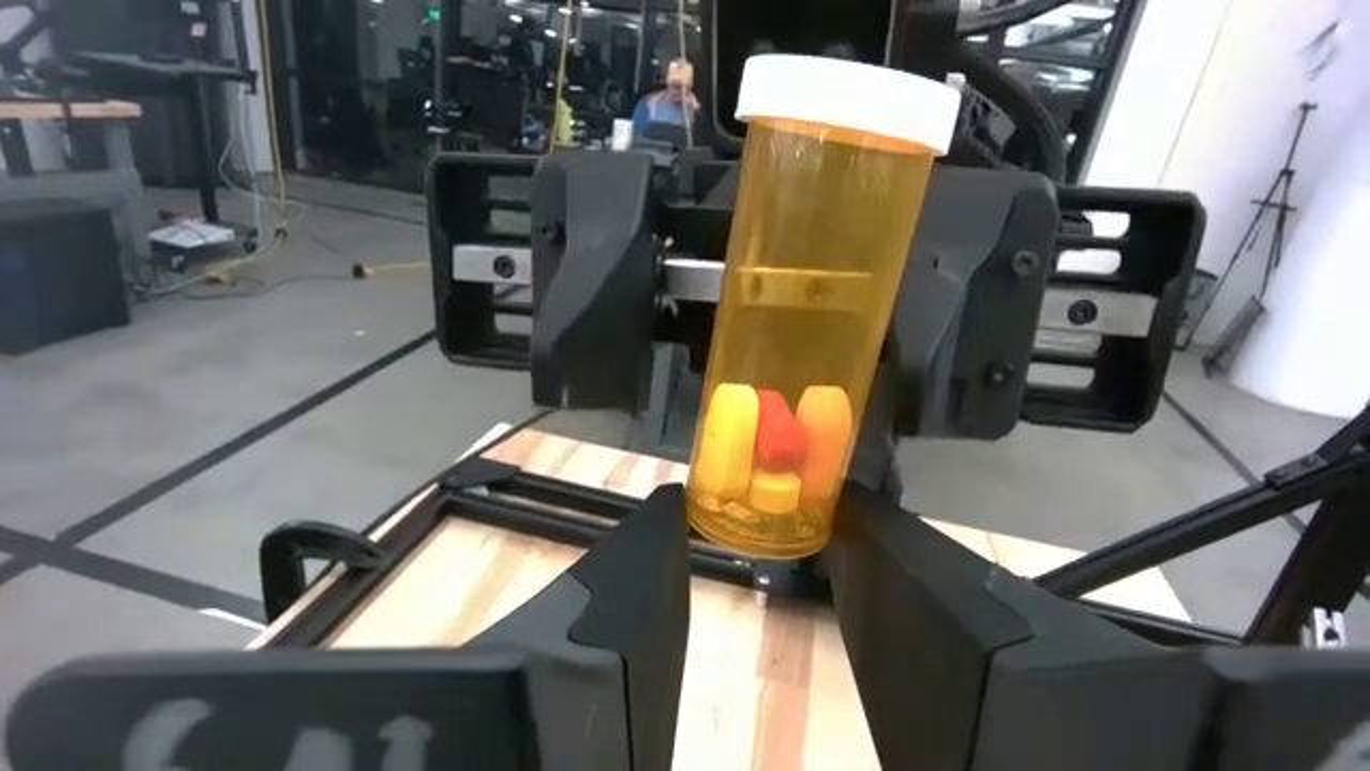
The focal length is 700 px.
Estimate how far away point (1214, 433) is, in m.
3.822
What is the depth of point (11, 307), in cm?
291.3
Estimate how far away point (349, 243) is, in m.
5.022
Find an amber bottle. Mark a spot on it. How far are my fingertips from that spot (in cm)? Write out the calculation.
Where the fingertips would meet: pixel (755, 514), depth ≈ 11.0 cm
Amber bottle: pixel (818, 322), depth ≈ 8.9 cm
Forward = object depth − fingertip depth = 8.9 − 11.0 = -2.1 cm
Right of the fingertips ≈ 0.6 cm
Down from the fingertips ≈ -2.8 cm
Distance = √(forward² + right² + down²) = √((-2.1)² + 0.6² + (-2.8)²) = 3.6 cm
